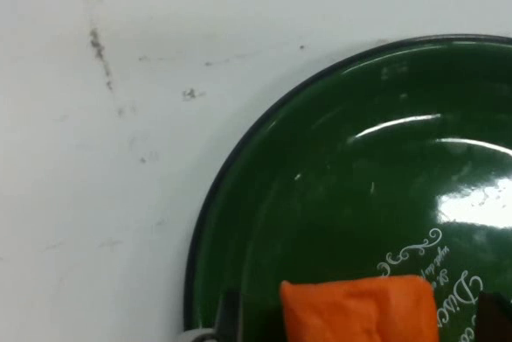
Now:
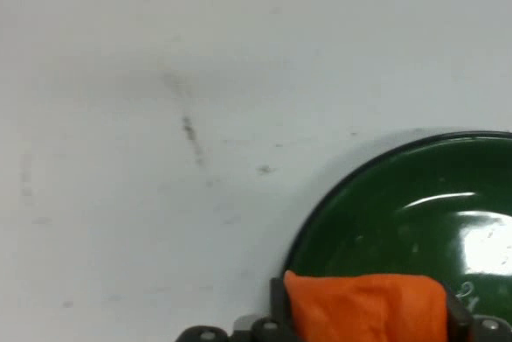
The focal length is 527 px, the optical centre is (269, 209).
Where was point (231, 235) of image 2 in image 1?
[150, 176]
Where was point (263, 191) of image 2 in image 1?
[190, 121]
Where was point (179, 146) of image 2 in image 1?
[86, 67]
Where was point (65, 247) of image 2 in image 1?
out of view
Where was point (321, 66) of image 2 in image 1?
out of view
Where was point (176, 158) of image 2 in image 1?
[82, 82]
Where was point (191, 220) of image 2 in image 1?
[101, 159]
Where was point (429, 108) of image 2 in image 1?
[395, 12]
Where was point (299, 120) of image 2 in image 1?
[235, 31]
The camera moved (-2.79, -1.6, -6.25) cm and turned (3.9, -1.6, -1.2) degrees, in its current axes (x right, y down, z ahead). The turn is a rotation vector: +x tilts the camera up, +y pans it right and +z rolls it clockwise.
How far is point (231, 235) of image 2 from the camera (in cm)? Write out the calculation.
In image 1: (150, 176)
Lens distortion: small
With the camera's turn undone = (150, 176) rotated by (-3.9, 1.6, 1.2) degrees = (166, 210)
Disparity in x = 166 - 231 = -65 px
Pixels from centre = 166 - 269 = -103 px
Depth = (focal length * move right - pixels from centre * move ahead) / disparity = (527 * (-2.79) - (-103) * (-6.25)) / (-65) = (-1470.33 - 643.75) / (-65) = -2114.08 / (-65) = 32.5 cm
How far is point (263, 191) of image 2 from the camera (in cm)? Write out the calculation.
In image 1: (190, 121)
Lens distortion: small
With the camera's turn undone = (190, 121) rotated by (-3.9, 1.6, 1.2) degrees = (207, 156)
Disparity in x = 207 - 263 = -56 px
Pixels from centre = 207 - 269 = -62 px
Depth = (focal length * move right - pixels from centre * move ahead) / disparity = (527 * (-2.79) - (-62) * (-6.25)) / (-56) = (-1470.33 - 387.5) / (-56) = -1857.83 / (-56) = 33.2 cm
